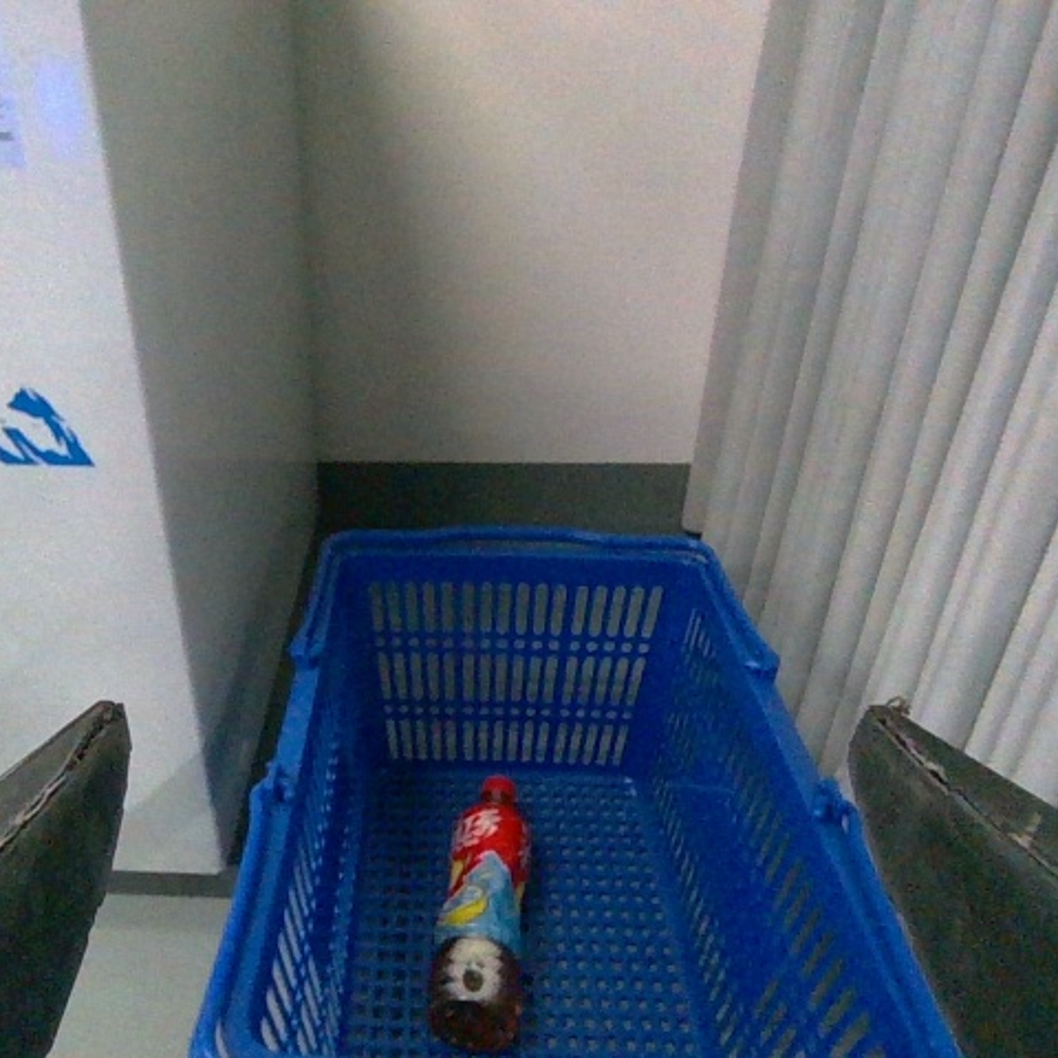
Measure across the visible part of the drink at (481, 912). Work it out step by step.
Actual span ≈ 5.6 cm
Endpoints: (443, 910), (520, 915)
Span in pixels = √((520 − 443)² + (915 − 910)²) = 77 px
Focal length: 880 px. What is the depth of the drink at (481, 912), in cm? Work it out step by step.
Depth = focal length × actual span ÷ span in pixels = 880 × 5.6 ÷ 77 = 64.0 cm
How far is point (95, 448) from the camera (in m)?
0.460
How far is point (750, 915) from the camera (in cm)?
54.6
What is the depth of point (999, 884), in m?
0.077
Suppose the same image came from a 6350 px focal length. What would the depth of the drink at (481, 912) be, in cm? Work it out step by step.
Depth = focal length × actual span ÷ span in pixels = 6350 × 5.6 ÷ 77 = 461.8 cm
